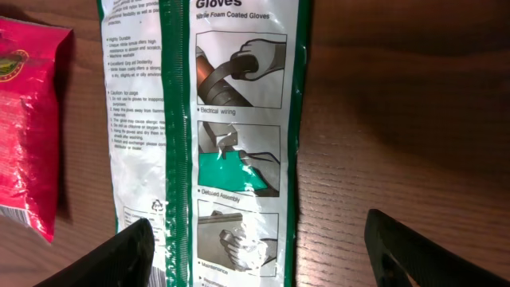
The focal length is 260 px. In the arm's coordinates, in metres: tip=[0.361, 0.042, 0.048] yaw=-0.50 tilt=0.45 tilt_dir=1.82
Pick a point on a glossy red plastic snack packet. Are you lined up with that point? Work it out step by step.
Glossy red plastic snack packet: pixel (30, 41)
Where the gripper would land: (279, 200)
Error right in the picture ≈ -0.178 m
Error up in the picture ≈ 0.095 m
Picture right, in the arm's axes = (cos(yaw), sin(yaw)) = (cos(-0.50), sin(-0.50)) = (0.878, -0.479)
Picture up, in the arm's axes = (-sin(yaw), cos(yaw)) = (0.479, 0.878)
Move = error right × picture right + error up × picture up = -0.178 × (0.878, -0.479) + 0.095 × (0.479, 0.878) = (-0.111, 0.169) m
New position = tip + move = (0.361, 0.042) + (-0.111, 0.169) = (0.250, 0.211) m
Length of the move = √((-0.111)² + 0.169²) = 0.202 m
Lined up (within 0.02 m)? 0.202 ≥ 0.02, so no
